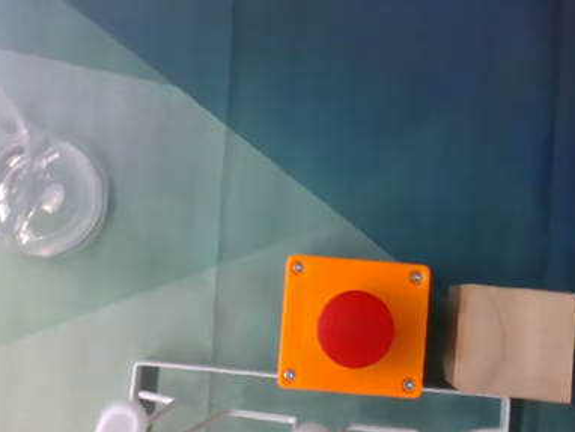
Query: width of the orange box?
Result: 3.0 in
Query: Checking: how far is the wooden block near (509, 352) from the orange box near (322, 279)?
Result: 4.4 in
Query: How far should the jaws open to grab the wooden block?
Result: 2.6 in
